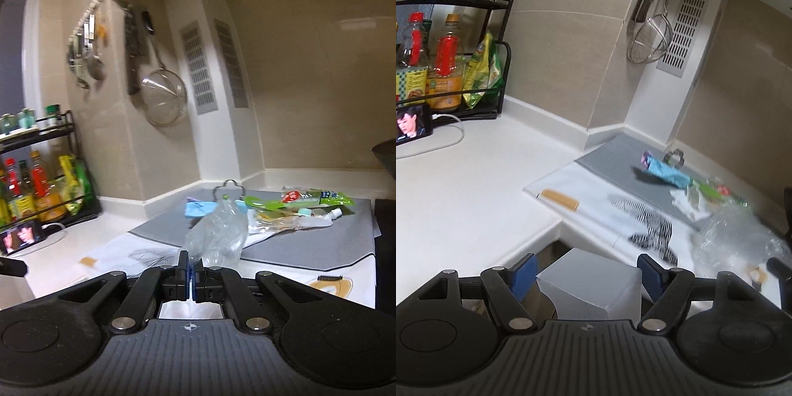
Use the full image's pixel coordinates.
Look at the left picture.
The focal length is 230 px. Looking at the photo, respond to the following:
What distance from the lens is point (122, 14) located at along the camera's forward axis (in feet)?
1.534

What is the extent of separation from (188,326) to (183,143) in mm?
657

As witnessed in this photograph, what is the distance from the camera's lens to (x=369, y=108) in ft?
1.437

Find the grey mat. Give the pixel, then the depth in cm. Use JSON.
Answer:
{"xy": [300, 244], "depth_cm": 33.8}

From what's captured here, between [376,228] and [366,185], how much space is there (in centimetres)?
26.3

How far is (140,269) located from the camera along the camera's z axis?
332 millimetres

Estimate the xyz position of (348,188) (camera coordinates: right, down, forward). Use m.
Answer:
(0.413, -0.028, 0.529)

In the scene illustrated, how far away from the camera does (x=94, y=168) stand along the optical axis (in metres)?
0.766

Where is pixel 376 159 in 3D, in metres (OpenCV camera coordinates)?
(0.476, -0.106, 0.467)

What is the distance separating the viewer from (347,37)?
1.295ft

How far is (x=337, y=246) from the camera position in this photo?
0.293 m

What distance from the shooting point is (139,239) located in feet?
1.533

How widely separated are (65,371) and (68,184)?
0.817 meters

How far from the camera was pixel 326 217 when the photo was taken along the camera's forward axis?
14.75 inches

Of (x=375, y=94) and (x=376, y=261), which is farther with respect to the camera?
(x=375, y=94)

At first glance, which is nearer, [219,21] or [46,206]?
[219,21]

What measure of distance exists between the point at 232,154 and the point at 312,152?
0.793 feet

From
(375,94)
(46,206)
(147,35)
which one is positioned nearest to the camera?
(375,94)
